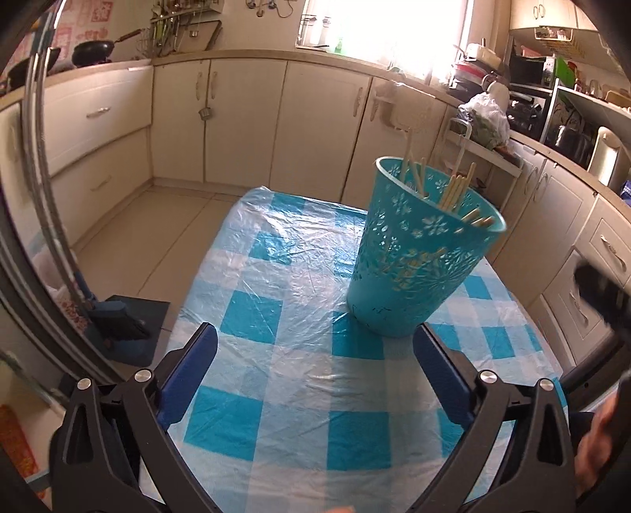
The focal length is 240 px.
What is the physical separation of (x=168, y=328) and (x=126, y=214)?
768 mm

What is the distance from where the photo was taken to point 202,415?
148mm

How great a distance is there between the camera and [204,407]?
0.504 feet

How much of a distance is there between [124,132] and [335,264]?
3.885 ft

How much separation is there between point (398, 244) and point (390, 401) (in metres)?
0.145

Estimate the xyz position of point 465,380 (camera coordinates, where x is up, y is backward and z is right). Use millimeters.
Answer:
(-43, -65, 53)

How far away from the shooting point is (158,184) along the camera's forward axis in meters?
1.186

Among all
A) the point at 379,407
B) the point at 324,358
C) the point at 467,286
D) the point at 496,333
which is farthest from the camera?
the point at 467,286

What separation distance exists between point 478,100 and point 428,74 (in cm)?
63.6

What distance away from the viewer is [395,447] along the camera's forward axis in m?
0.152

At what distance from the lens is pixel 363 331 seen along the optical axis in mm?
248

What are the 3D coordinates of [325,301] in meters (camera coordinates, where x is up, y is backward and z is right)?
(-0.051, -0.271, 0.014)

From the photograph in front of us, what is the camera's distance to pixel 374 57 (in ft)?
3.693

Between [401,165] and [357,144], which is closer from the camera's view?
[401,165]

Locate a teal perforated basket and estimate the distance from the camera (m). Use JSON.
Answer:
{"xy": [418, 253], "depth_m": 0.172}

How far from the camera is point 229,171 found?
3.759ft

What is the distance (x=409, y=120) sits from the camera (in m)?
0.816

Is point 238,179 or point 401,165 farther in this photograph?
point 238,179

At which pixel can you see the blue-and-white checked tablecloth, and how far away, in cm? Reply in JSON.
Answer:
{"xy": [276, 324], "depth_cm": 23.6}
